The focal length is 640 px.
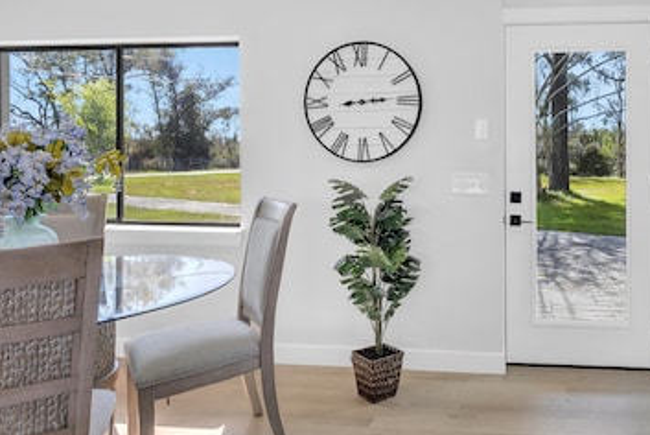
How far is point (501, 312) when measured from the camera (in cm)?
362

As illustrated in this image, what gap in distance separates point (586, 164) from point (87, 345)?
9.55ft

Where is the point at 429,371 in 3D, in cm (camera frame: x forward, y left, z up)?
(368, -60, -87)

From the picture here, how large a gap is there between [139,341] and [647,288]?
2.72m

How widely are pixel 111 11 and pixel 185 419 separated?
8.01 ft

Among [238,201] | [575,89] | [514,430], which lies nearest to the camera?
[514,430]

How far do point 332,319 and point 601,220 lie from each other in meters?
1.66

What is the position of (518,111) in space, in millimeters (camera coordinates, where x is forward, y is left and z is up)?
(3607, -1116, 611)

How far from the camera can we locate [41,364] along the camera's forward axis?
155 cm

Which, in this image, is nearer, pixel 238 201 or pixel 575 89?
pixel 575 89

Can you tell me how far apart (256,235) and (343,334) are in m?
1.15

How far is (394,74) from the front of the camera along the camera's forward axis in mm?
3616

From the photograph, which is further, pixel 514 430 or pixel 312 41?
pixel 312 41

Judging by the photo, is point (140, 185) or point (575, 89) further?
point (140, 185)

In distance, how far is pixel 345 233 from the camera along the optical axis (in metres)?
3.36

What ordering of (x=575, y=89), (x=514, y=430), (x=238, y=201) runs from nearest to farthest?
(x=514, y=430)
(x=575, y=89)
(x=238, y=201)

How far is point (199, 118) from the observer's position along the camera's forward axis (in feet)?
13.7

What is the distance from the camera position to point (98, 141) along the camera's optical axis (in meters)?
4.29

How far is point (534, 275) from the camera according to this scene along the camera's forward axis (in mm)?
3672

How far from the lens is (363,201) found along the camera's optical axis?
148 inches

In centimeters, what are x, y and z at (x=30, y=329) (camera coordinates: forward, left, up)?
(150, 65, -24)

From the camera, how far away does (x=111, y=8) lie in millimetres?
3991

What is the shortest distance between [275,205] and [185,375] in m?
0.80
